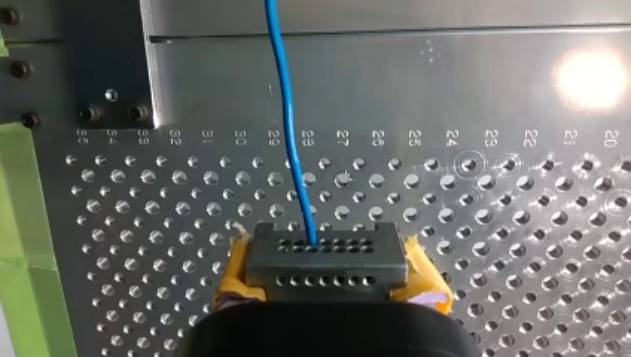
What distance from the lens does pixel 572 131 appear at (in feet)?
0.774

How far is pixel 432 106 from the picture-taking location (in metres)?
0.242

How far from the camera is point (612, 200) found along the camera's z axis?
0.243 m

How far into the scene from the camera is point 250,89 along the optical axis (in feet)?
0.830

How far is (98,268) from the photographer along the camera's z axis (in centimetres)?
30.2

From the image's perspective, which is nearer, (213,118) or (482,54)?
(482,54)

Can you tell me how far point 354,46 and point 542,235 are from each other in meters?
0.149

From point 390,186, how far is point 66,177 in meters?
0.203

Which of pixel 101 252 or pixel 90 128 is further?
pixel 101 252

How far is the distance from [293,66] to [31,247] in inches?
8.57

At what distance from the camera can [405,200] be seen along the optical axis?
0.259 metres

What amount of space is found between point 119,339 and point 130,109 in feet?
0.553

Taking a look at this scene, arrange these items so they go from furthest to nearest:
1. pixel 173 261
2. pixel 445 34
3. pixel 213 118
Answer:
pixel 173 261 > pixel 213 118 > pixel 445 34

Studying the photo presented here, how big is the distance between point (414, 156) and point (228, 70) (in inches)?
4.53

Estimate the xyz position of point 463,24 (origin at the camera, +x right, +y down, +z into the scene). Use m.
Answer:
(0.074, -0.084, 0.228)

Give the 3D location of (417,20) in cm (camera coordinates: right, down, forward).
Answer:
(5.1, -8.8, 23.0)

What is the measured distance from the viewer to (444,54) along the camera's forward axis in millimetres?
234

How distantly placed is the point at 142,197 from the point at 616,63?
274 mm

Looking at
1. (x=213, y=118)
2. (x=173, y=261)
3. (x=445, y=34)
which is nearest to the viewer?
(x=445, y=34)

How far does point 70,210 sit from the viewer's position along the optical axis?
29.2cm

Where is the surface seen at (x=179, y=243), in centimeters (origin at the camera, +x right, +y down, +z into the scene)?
(-8.9, 3.3, 28.8)

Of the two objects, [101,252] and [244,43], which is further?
[101,252]

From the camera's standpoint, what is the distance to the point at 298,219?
0.272m
